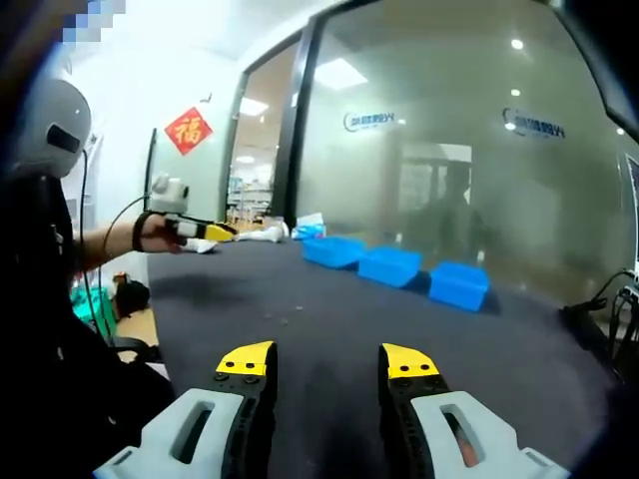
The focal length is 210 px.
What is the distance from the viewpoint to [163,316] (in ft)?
0.689

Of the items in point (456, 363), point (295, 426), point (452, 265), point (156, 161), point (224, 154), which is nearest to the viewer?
point (295, 426)

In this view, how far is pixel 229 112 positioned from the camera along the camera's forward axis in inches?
57.41

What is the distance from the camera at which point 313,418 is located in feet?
0.406

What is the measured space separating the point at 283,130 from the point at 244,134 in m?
0.777

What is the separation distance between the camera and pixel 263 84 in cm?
132.3

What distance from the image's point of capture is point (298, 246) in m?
0.737

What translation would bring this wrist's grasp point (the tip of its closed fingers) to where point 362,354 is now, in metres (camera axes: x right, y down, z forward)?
(0.026, 0.064, 0.084)

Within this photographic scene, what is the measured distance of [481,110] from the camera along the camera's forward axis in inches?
17.43

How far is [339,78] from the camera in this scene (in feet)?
2.595

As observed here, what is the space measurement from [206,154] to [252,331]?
1774mm

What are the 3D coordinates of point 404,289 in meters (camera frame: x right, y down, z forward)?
(0.161, 0.091, 0.423)

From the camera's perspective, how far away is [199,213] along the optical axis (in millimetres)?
1537

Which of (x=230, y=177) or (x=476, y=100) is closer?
(x=476, y=100)

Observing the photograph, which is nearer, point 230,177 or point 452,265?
point 452,265

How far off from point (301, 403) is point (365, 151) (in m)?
0.820

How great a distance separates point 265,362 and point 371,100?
930 millimetres

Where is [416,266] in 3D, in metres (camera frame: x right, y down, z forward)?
(0.219, 0.050, 0.495)

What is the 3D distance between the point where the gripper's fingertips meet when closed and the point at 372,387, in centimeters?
8.7

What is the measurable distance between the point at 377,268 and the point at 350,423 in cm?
35.4

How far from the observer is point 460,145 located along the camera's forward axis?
524mm

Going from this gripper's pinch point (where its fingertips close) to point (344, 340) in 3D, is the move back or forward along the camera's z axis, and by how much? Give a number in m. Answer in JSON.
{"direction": "forward", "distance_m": 0.109}

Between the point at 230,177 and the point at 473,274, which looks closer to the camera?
the point at 473,274

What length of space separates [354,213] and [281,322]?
634 millimetres

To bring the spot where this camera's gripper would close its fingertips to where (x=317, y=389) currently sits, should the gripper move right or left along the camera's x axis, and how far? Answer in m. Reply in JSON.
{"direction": "left", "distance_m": 0.022}

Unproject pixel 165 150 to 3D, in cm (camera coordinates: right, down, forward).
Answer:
(-132.3, -78.3, 119.3)

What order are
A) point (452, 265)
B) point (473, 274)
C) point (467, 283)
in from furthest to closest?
1. point (452, 265)
2. point (473, 274)
3. point (467, 283)
